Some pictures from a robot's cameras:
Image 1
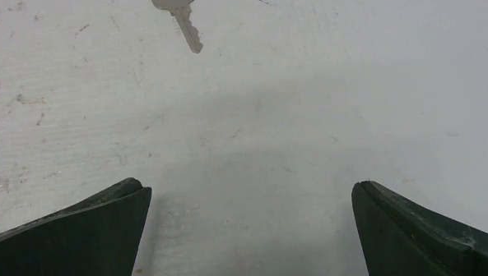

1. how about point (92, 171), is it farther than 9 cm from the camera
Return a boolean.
true
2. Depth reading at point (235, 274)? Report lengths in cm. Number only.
16.5
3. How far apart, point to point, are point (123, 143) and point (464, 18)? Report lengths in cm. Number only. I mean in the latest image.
24.1
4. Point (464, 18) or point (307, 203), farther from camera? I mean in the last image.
point (464, 18)
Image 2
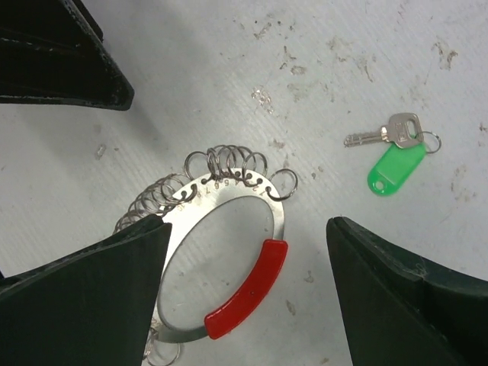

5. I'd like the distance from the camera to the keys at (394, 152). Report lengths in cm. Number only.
22.5
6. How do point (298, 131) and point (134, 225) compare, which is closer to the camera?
point (134, 225)
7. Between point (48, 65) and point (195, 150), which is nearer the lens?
point (48, 65)
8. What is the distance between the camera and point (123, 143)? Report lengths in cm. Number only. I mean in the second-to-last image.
18.1
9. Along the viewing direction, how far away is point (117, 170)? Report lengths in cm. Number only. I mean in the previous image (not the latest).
17.6
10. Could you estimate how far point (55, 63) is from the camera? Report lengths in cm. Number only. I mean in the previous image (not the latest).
19.2
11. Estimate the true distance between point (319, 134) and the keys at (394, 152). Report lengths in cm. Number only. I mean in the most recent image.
5.2
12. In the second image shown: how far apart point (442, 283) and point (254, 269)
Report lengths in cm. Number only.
16.6
